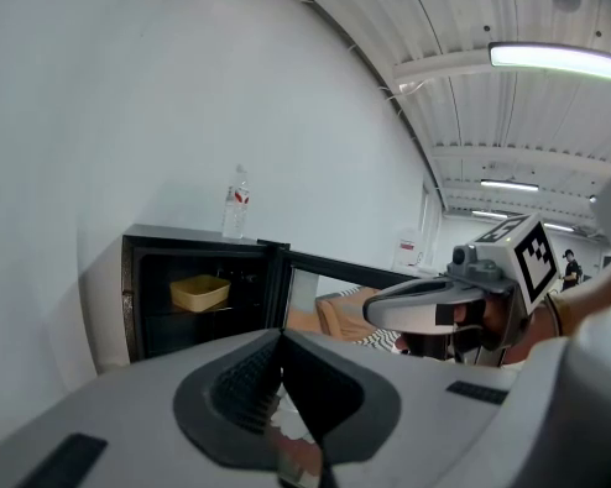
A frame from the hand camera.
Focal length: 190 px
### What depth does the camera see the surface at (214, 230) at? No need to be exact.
0.7m.

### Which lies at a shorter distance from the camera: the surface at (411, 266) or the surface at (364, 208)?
The surface at (364, 208).

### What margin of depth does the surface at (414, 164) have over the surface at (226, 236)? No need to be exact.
2.2m.

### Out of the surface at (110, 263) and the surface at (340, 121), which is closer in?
The surface at (110, 263).

